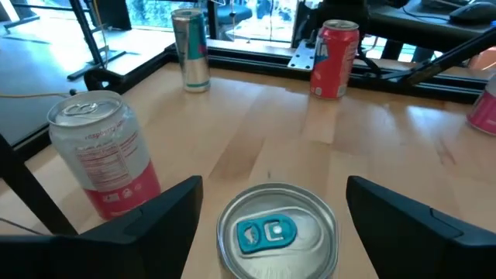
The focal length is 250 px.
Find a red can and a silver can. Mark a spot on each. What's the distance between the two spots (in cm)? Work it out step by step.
Red can: pixel (338, 39), depth: about 37.9 cm
Silver can: pixel (188, 18), depth: about 39.0 cm
Difference across the image: about 23.3 cm
Depth difference = 39.0 - 37.9 = 1.1 cm
Distance = sqrt(difference across the image^2 + depth difference^2) = sqrt(23.3^2 + 1.1^2) = 23.3 cm
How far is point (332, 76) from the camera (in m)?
0.415
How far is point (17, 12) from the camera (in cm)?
350.3
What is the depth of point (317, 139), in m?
0.362
